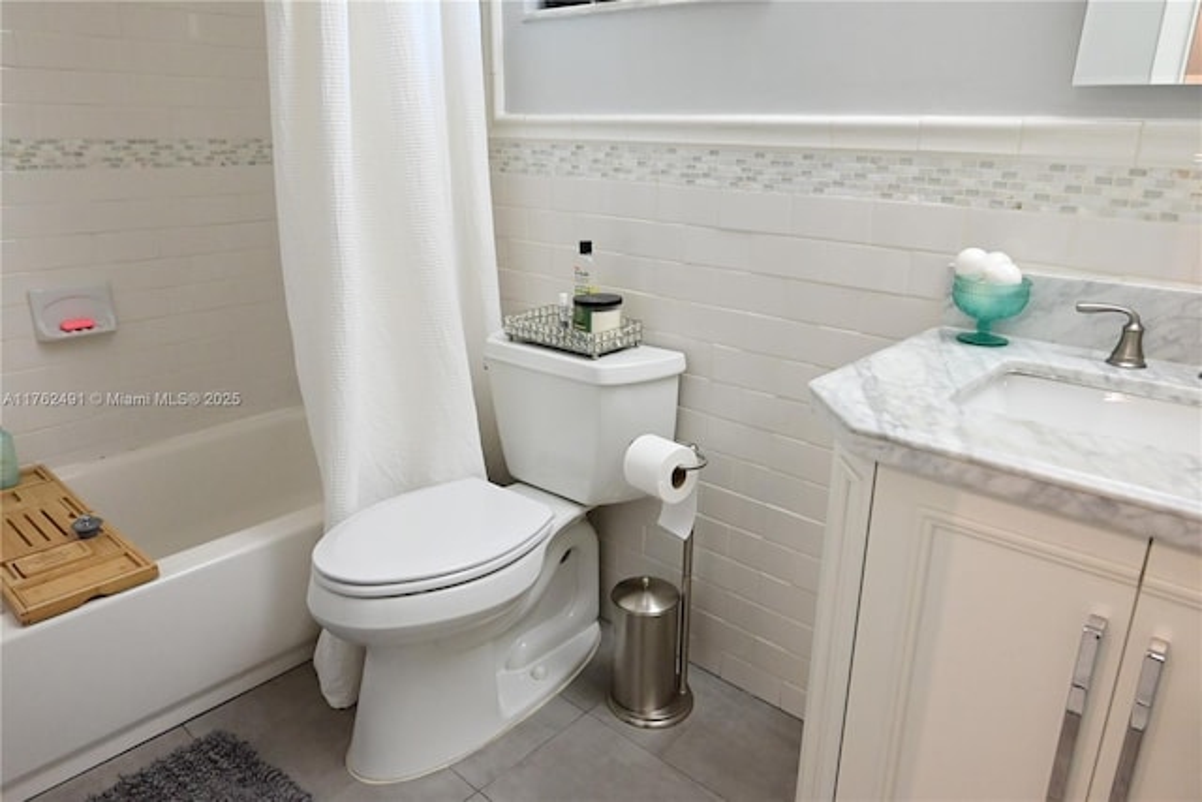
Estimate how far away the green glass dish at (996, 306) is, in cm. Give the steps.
Endpoints: (951, 295), (1030, 295)
Physical size ~ 12.7 cm
Size in pixels = 1030 - 951 = 79 px
Focal length ~ 840 px
Depth = focal length * physical size / size in pixels = 840 * 12.7 / 79 = 135.0 cm
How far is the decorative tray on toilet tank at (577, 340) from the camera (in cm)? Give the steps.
Endpoints: (504, 319), (639, 344)
Physical size ~ 30.2 cm
Size in pixels = sqrt((639 - 504)**2 + (344 - 319)**2) = 137 px
Depth = focal length * physical size / size in pixels = 840 * 30.2 / 137 = 185.2 cm
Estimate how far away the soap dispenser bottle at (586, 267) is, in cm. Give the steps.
Endpoints: (585, 239), (585, 293)
Physical size ~ 12.1 cm
Size in pixels = 293 - 239 = 54 px
Depth = focal length * physical size / size in pixels = 840 * 12.1 / 54 = 188.2 cm
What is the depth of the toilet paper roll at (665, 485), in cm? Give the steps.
Endpoints: (670, 439), (670, 534)
Physical size ~ 19.1 cm
Size in pixels = 534 - 439 = 95 px
Depth = focal length * physical size / size in pixels = 840 * 19.1 / 95 = 168.9 cm
